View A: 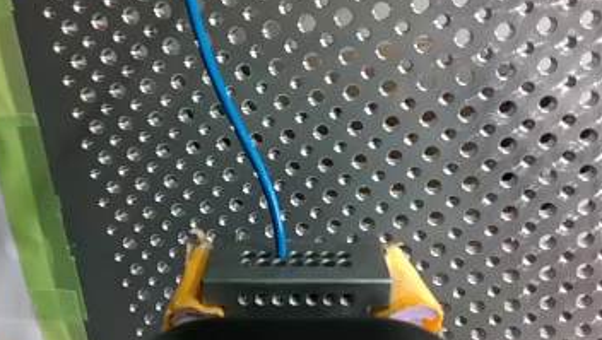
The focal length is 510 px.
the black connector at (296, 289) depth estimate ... 107 millimetres
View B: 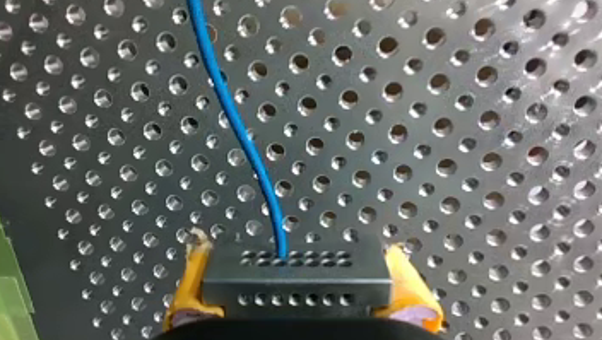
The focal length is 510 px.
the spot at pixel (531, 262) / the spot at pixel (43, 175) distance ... 259 millimetres
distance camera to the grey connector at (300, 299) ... 109 millimetres
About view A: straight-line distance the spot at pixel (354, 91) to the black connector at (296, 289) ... 202 millimetres
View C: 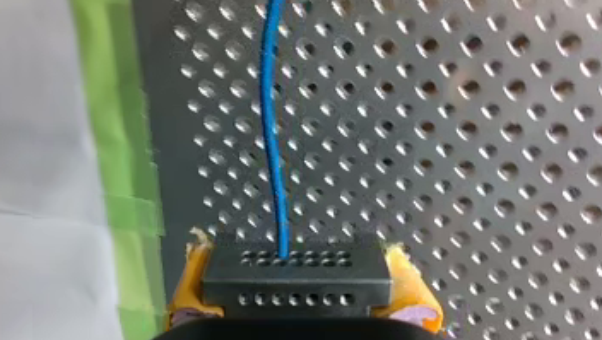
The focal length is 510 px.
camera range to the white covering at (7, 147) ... 370 millimetres
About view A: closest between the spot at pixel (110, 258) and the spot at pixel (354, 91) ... The spot at pixel (354, 91)
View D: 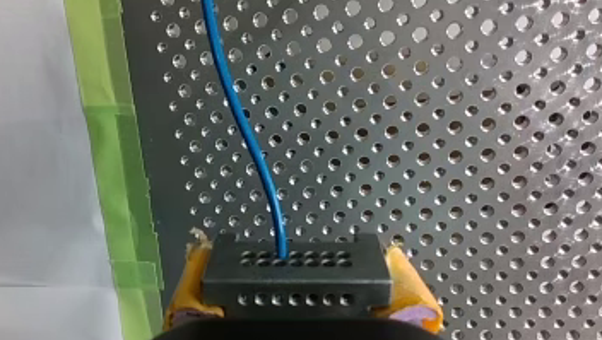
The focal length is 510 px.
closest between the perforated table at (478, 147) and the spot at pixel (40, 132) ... The perforated table at (478, 147)
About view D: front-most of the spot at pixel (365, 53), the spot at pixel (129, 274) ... The spot at pixel (365, 53)
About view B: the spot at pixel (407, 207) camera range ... 262 millimetres
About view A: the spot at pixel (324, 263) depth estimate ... 114 millimetres
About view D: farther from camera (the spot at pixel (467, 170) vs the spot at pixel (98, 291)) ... The spot at pixel (98, 291)
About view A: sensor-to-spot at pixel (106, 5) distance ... 300 millimetres
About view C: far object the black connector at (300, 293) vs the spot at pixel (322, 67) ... The spot at pixel (322, 67)
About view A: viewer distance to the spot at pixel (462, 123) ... 288 millimetres
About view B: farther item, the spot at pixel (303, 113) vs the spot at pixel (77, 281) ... The spot at pixel (77, 281)
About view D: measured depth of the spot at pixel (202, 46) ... 350 millimetres
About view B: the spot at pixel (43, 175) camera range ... 277 millimetres
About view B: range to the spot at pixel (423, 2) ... 226 millimetres
